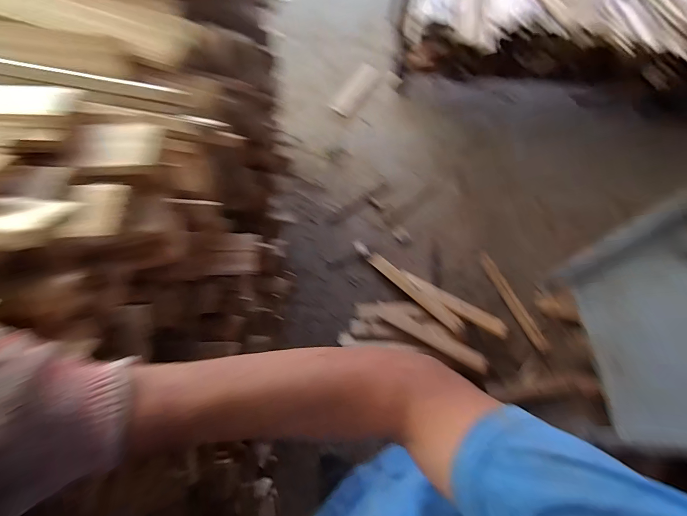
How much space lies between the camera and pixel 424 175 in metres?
1.928

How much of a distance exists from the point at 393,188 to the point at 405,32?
90.7cm

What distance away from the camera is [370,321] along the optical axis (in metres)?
1.479

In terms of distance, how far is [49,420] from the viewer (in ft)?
0.675

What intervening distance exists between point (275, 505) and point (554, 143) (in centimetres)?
242.5

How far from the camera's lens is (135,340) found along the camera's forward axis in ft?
1.142

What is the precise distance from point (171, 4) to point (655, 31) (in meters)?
2.432

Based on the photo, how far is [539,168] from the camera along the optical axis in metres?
2.167

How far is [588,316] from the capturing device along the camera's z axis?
53.81 inches

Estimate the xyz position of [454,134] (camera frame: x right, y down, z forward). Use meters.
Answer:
(0.723, -0.804, 2.182)

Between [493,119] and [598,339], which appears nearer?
[598,339]

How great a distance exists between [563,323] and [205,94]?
1.659 meters

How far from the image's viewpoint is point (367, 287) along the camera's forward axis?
62.78 inches

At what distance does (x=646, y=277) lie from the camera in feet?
3.723

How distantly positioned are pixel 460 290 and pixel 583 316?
50.0cm

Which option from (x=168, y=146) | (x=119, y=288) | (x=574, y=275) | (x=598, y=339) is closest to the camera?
(x=119, y=288)

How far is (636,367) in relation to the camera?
119.0cm

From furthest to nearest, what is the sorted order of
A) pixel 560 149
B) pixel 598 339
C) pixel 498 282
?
1. pixel 560 149
2. pixel 498 282
3. pixel 598 339

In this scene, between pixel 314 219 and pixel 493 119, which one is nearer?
pixel 314 219

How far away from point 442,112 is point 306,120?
94.6 centimetres

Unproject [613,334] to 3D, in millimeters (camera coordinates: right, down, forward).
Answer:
(1019, 289, 1260)

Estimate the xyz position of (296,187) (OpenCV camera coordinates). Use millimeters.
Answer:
(-260, -392, 1859)

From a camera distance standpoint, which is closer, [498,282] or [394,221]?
[498,282]
